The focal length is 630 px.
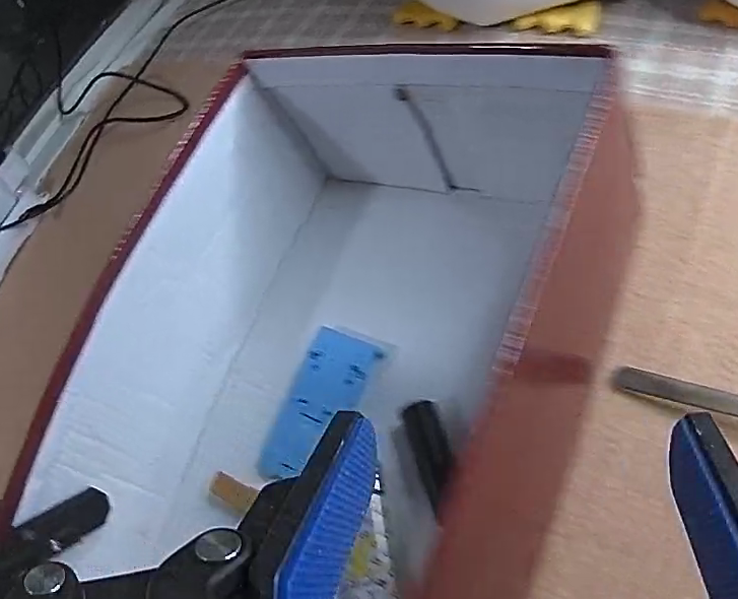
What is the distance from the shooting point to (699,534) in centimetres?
8.4

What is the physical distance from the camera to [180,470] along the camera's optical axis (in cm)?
31.4

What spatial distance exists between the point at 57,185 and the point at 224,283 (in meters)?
0.333

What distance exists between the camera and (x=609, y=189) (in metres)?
0.207

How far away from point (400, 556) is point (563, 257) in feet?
0.480

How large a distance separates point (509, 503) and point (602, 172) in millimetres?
112

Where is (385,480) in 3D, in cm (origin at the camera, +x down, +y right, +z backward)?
(7.9, 0.5, -26.6)

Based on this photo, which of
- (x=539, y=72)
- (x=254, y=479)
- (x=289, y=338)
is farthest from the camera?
(x=289, y=338)

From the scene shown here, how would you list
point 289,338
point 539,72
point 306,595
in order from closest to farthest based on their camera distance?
1. point 306,595
2. point 539,72
3. point 289,338

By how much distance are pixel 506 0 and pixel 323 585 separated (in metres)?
0.357

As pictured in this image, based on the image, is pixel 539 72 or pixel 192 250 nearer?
pixel 539 72

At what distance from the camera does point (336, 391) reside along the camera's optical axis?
0.289 meters

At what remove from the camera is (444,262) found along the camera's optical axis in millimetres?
306

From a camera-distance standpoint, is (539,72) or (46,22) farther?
(46,22)

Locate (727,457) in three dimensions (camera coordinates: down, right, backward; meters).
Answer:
(0.026, 0.055, -0.085)

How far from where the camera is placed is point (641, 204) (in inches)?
10.19

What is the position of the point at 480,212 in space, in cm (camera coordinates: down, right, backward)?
(-4.4, 5.6, -31.0)

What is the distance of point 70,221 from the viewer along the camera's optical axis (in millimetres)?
497

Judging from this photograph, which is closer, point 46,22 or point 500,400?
point 500,400

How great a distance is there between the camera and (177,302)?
0.296m

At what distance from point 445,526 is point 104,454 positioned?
19.2 centimetres

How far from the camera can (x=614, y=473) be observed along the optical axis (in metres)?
0.225

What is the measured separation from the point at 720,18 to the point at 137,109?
0.485 metres
